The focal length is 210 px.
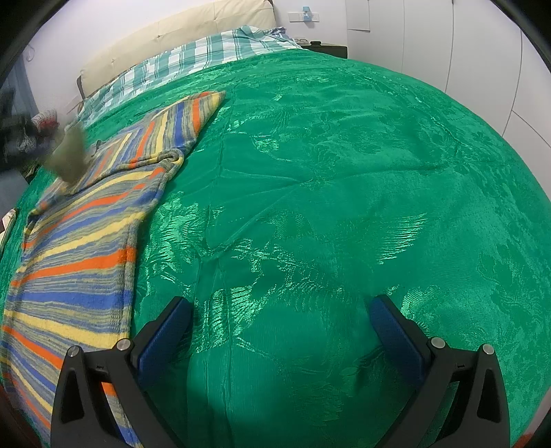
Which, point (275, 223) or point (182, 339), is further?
point (275, 223)

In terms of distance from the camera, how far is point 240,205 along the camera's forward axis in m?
0.139

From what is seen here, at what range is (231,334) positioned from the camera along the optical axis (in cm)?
9.5

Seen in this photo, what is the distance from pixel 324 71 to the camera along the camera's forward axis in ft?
0.983

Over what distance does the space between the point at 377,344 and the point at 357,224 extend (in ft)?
0.220

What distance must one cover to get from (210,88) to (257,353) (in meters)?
0.450

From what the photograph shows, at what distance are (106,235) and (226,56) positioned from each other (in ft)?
4.256

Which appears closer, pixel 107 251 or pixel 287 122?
pixel 107 251

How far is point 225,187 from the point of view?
0.151m

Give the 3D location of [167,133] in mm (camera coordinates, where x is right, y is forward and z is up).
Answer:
(-137, 213, 125)

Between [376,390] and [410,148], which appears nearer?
[376,390]

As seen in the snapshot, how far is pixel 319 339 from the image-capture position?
0.291 ft

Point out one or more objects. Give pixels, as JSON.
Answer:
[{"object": "striped cloth", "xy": [86, 234]}, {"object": "cream headboard", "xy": [172, 27]}, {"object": "teal checked sheet", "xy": [206, 51]}]

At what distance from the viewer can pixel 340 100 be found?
0.696 feet

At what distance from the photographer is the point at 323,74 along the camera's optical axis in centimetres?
28.9

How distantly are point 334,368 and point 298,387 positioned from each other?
0.061 ft

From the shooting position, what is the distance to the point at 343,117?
186 millimetres

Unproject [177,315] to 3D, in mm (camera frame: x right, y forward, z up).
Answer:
(-48, 88, -38)
